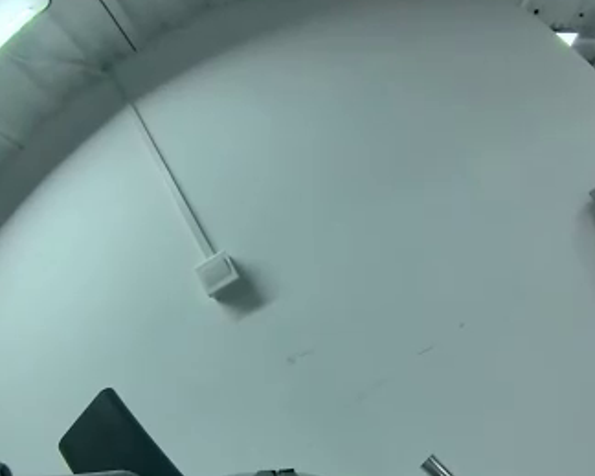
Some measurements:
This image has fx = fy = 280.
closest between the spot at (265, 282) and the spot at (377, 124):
The spot at (265, 282)
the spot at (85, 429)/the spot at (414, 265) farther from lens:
The spot at (414, 265)
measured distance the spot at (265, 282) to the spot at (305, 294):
106 millimetres
